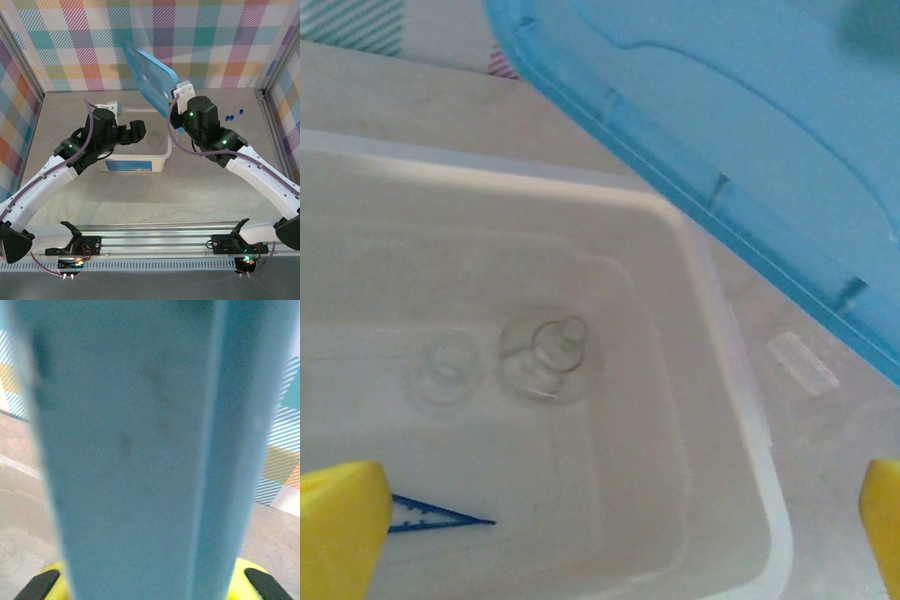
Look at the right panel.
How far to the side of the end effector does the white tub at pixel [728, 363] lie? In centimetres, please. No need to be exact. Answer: Right: 6 cm
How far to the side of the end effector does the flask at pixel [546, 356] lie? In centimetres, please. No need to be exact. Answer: Left: 5 cm
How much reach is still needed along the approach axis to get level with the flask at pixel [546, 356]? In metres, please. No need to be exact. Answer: 0.23 m
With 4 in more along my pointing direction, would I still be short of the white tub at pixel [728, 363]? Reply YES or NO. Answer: YES
